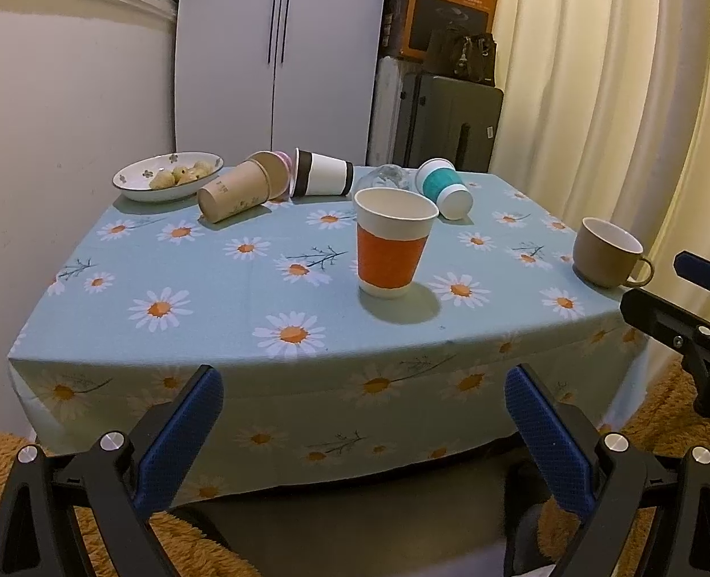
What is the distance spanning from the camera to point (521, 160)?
1291 mm

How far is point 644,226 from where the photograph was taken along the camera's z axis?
28.16 inches

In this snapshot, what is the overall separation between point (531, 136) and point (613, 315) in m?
1.154

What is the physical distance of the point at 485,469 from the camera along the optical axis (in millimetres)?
612

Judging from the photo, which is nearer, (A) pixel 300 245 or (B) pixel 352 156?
(A) pixel 300 245

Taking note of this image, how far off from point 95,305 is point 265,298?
18.3 centimetres

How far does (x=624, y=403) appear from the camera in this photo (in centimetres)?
41.1

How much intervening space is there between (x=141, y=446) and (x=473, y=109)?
1.518 meters

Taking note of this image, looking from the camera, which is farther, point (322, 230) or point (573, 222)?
point (573, 222)

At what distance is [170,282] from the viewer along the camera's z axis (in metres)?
0.333

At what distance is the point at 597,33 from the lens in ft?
2.406

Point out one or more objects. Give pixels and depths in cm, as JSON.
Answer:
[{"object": "table", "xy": [194, 289], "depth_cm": 32.9}]

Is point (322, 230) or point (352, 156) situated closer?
point (322, 230)

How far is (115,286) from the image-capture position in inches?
12.35

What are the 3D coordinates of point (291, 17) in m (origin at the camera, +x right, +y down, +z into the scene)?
(-0.313, -1.277, 1.292)

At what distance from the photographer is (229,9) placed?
119.1cm

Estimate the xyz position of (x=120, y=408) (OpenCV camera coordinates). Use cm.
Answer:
(-21.5, 11.3, 25.8)

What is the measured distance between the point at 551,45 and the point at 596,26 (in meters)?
0.261
